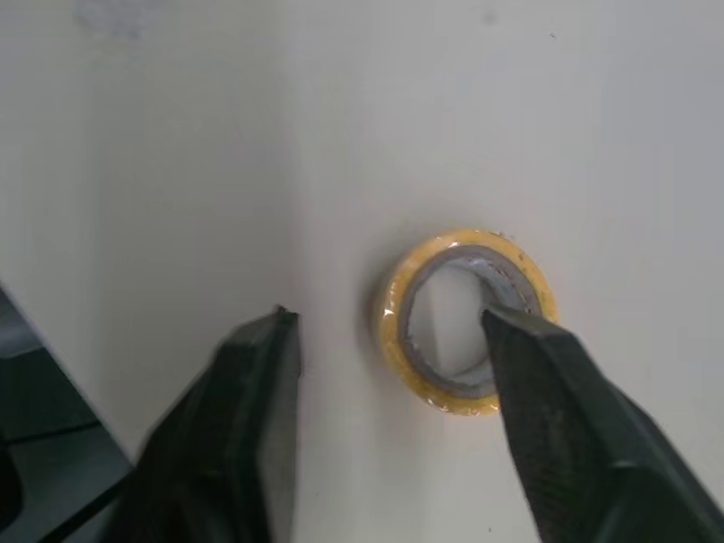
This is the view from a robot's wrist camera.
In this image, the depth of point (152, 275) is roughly 11.2 cm.
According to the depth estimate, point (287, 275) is 11.6 cm from the camera.
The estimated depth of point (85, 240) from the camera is 11.1 cm.
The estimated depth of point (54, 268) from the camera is 11.0 cm.
